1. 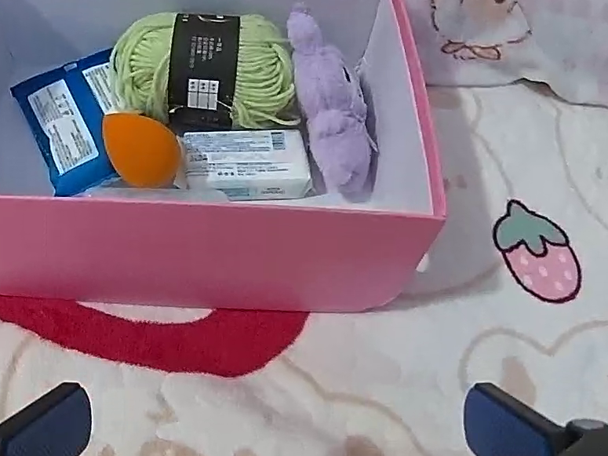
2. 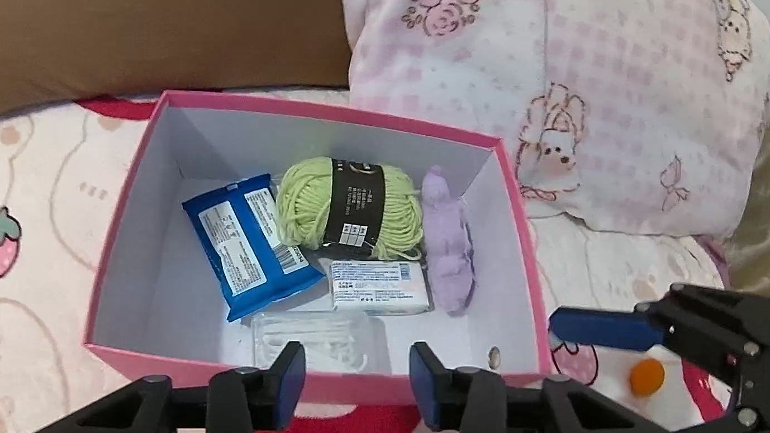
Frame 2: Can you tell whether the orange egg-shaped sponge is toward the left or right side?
right
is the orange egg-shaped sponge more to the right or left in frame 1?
left
